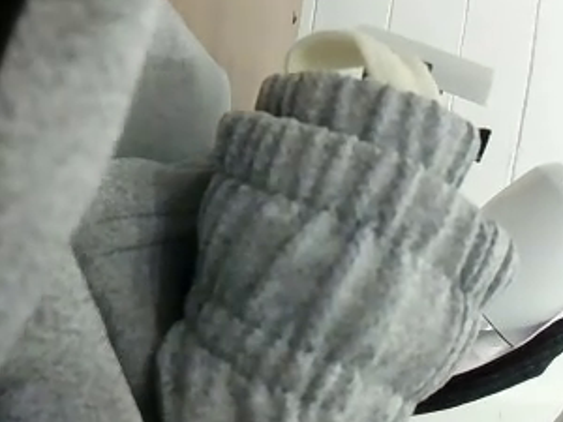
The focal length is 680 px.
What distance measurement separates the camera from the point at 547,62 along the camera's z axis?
1.60m

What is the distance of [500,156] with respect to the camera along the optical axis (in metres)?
1.67

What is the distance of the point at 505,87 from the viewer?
1621 mm

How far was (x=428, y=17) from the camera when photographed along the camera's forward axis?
5.178 ft

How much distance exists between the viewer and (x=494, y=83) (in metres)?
1.62

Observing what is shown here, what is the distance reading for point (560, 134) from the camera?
1.65 meters

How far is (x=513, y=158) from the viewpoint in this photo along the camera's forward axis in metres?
1.67

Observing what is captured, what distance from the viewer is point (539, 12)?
5.138ft

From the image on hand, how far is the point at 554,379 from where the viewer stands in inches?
69.45
